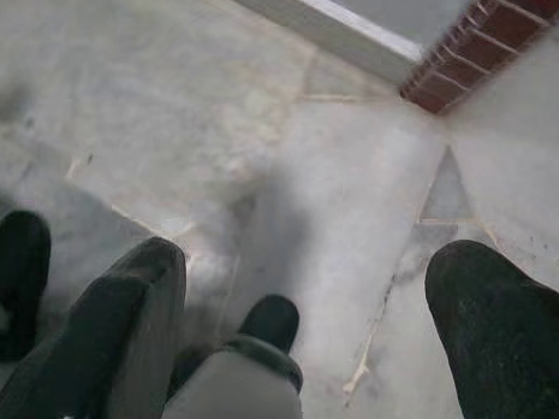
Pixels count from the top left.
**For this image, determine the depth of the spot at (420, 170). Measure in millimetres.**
663

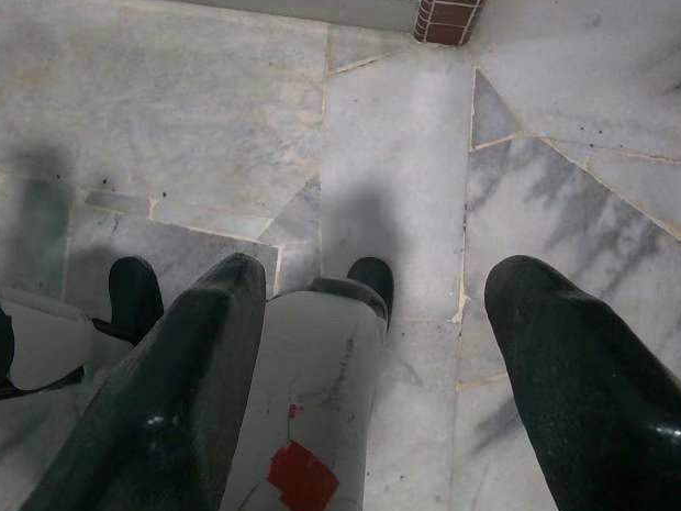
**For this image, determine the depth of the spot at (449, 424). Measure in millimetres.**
633

